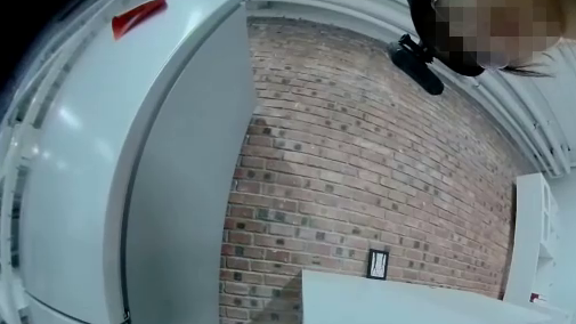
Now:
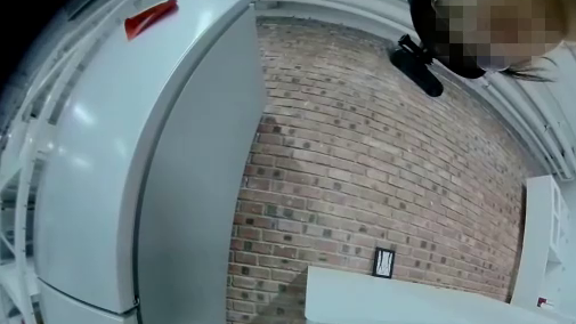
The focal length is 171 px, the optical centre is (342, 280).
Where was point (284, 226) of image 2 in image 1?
[276, 230]
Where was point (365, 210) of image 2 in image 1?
[358, 212]
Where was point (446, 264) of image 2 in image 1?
[439, 263]
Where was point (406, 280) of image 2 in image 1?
[400, 280]
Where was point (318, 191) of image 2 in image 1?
[310, 193]
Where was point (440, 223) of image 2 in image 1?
[433, 223]
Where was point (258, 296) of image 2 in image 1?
[251, 301]
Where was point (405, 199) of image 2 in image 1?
[397, 199]
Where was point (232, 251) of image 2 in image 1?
[223, 257]
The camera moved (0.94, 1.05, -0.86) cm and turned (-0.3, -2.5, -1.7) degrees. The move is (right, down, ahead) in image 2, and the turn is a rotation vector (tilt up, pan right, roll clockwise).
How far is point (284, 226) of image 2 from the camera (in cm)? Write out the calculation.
Match in image 1: (276, 230)
Lens distortion: small
Corrected for the turn = (276, 230) rotated by (0.3, 2.5, 1.7) degrees = (286, 228)
Parallax in x = 286 - 284 = 2 px, too small to triangulate
Depth by eye ~ 75.9 cm
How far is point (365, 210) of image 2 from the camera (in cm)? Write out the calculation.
Match in image 1: (358, 212)
Lens distortion: small
Corrected for the turn = (358, 212) rotated by (0.3, 2.5, 1.7) degrees = (368, 211)
Parallax in x = 368 - 365 = 3 px, too small to triangulate
Depth by eye ~ 82.6 cm
